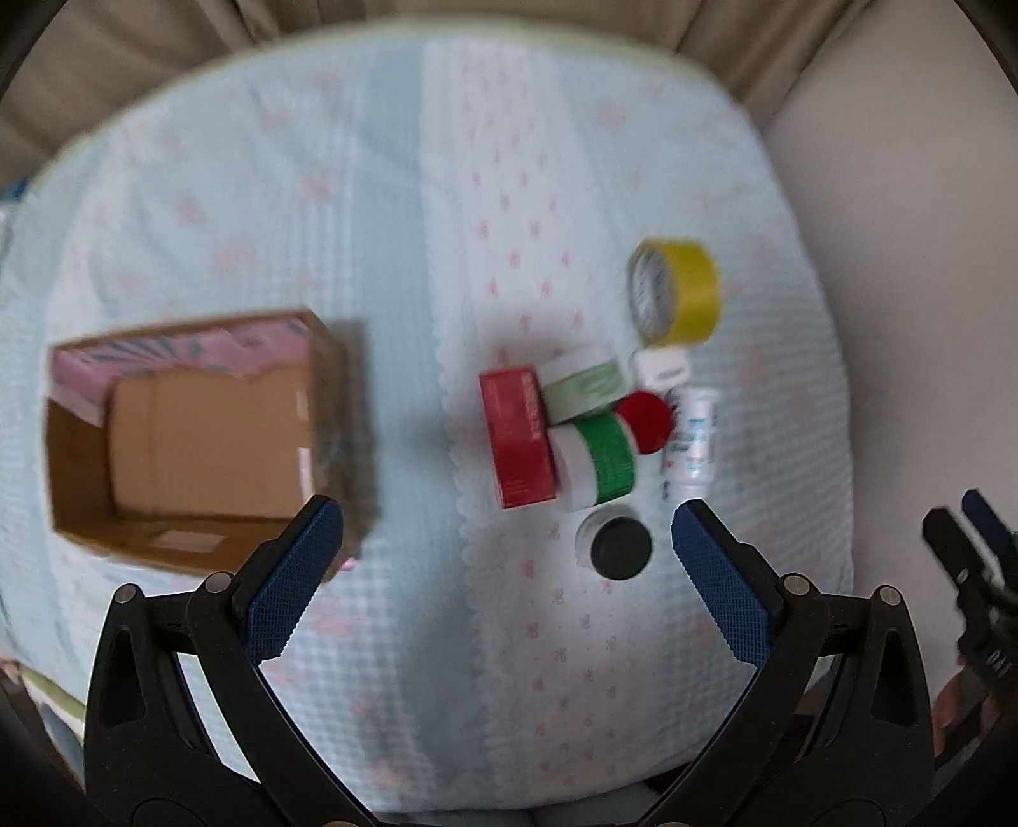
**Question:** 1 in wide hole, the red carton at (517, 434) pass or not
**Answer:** No

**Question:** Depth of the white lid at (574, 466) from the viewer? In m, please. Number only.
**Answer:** 0.28

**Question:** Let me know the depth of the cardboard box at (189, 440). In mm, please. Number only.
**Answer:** 283

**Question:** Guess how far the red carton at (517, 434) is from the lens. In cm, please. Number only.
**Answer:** 29

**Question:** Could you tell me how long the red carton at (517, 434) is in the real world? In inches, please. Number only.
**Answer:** 4

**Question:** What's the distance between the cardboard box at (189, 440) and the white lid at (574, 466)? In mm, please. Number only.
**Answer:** 355

